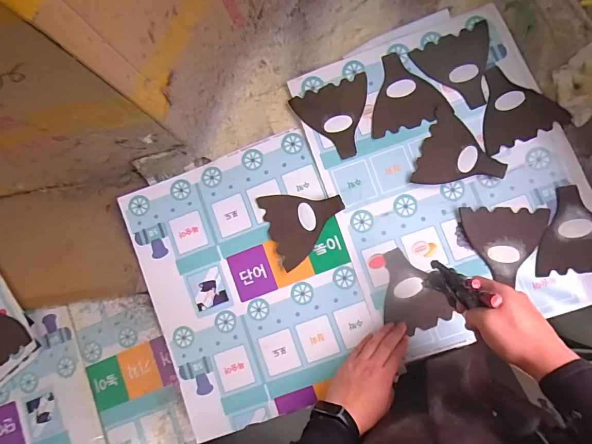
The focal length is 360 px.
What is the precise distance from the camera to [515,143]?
1.925ft

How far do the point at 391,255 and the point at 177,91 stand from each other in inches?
16.75

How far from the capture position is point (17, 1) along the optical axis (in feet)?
0.957

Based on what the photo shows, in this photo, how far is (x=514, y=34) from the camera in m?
0.606

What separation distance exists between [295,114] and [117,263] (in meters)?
0.428

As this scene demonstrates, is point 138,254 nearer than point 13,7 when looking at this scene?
No

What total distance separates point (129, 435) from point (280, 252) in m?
0.432

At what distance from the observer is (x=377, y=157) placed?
2.017 ft

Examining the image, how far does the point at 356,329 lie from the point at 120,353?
434 mm

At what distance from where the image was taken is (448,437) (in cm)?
37.7

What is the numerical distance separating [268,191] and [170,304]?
27.1cm

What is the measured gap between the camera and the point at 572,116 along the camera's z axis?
574 millimetres

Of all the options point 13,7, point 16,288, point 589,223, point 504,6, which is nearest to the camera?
point 13,7

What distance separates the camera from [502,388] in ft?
1.891

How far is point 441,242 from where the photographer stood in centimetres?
58.9

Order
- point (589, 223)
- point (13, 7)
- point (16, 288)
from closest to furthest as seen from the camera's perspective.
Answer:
point (13, 7) < point (589, 223) < point (16, 288)

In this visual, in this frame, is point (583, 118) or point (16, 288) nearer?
point (583, 118)

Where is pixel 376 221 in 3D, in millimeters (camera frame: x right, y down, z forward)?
(137, 0, 608)

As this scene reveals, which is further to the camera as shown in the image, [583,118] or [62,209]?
[62,209]

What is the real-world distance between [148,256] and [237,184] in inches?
8.30

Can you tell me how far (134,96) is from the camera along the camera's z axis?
0.445 m

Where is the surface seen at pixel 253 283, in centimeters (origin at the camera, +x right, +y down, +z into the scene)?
(-7.5, 10.9, 63.2)

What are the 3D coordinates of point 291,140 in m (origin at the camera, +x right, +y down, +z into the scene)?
(-0.009, -0.145, 0.636)
